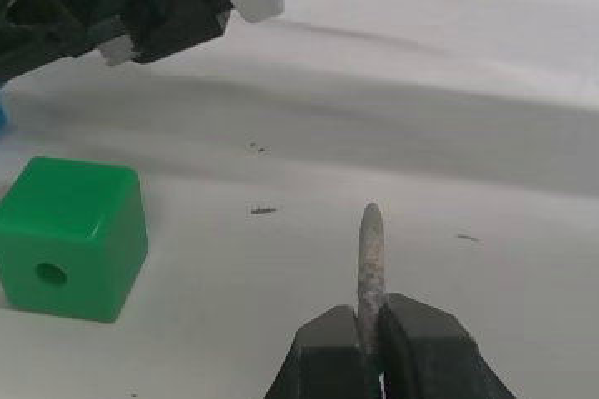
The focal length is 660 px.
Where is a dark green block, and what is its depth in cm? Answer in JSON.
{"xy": [64, 238], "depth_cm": 15.0}
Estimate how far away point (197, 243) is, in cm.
19.1
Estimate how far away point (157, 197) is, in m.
0.205
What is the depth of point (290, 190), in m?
0.212
